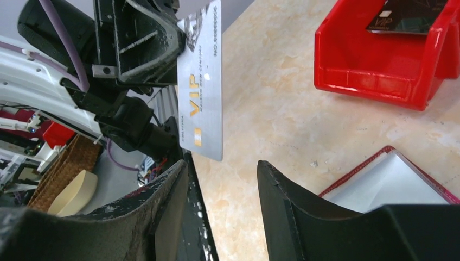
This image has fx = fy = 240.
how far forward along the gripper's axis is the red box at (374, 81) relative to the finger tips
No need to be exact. 106 mm.
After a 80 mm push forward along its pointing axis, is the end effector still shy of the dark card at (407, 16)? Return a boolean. True
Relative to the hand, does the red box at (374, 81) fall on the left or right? Right.
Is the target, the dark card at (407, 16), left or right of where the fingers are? Right.
